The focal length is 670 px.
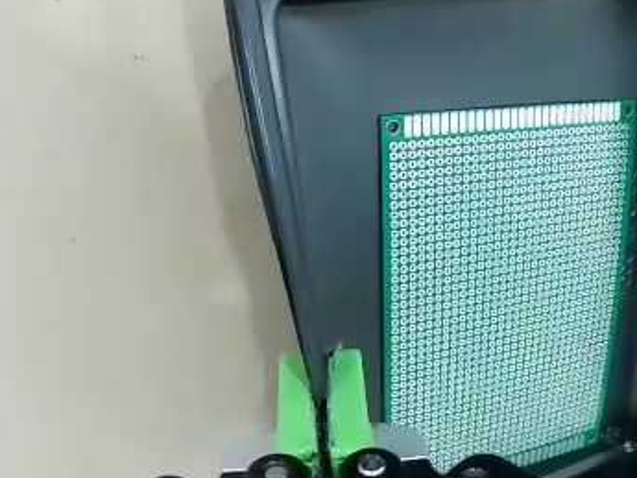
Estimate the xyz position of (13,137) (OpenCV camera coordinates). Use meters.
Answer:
(-0.066, -0.021, 0.134)

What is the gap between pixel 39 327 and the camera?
148mm

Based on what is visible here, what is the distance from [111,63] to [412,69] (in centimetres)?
6.6

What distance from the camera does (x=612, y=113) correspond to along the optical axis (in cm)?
16.2

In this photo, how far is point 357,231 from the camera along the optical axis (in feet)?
0.500

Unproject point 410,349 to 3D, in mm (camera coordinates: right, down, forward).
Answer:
(23, 28, 166)

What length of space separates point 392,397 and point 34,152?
0.106 metres

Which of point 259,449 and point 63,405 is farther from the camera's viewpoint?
point 63,405

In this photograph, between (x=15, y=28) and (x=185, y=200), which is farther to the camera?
(x=185, y=200)

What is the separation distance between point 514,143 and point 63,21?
0.108 meters

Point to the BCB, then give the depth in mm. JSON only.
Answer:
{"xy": [508, 279], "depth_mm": 168}

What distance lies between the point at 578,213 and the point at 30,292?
0.456 ft

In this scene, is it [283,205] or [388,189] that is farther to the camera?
[388,189]

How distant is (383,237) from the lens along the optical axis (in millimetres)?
154

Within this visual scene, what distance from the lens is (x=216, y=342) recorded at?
0.161 meters

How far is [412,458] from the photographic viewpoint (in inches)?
4.27

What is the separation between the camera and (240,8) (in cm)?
11.0

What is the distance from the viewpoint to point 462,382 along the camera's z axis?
17.5 cm
